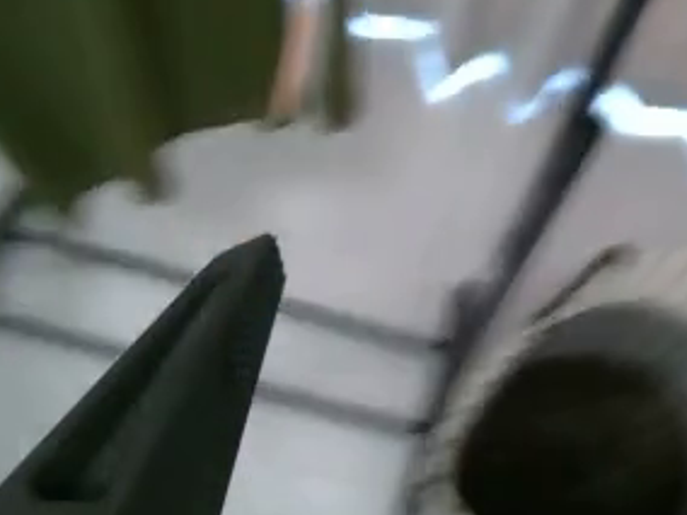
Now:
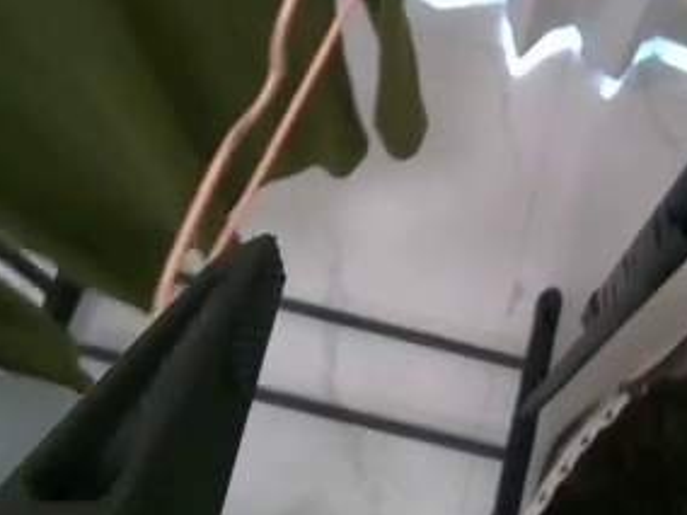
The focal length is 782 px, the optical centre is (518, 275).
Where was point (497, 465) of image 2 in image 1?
[409, 441]
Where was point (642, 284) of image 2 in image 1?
[551, 185]
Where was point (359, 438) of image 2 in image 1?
[277, 414]
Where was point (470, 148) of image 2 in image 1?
[395, 153]
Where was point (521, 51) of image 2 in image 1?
[447, 74]
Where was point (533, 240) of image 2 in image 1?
[452, 237]
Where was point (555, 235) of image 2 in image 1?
[472, 234]
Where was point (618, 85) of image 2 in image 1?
[533, 106]
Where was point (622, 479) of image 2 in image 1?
[533, 458]
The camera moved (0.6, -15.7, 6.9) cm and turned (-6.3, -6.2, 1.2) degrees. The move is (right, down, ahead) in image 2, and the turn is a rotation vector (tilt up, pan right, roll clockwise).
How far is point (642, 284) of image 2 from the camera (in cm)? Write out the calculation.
Match in image 1: (551, 185)
Lens distortion: small
Corrected for the turn = (551, 185) rotated by (6.3, 6.2, -1.2) degrees = (635, 93)
Parallax in y = 93 - 284 = -191 px
Pixels from centre = 93 - 275 = -182 px
Depth = (focal length × move down - pixels from centre × move ahead) / parallax = (782 × (-15.7) - (-182) × 6.9) / (-191) = (-12277.4 - (-1255.8)) / (-191) = -11021.6 / (-191) = 57.7 cm
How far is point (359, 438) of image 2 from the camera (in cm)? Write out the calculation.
Match in image 1: (277, 414)
Lens distortion: small
Corrected for the turn = (277, 414) rotated by (6.3, 6.2, -1.2) degrees = (372, 328)
Parallax in y = 328 - 438 = -110 px
Pixels from centre = 328 - 275 = 53 px
Depth = (focal length × move down - pixels from centre × move ahead) / parallax = (782 × (-15.7) - 53 × 6.9) / (-110) = (-12277.4 - 365.7) / (-110) = -12643.1 / (-110) = 114.9 cm
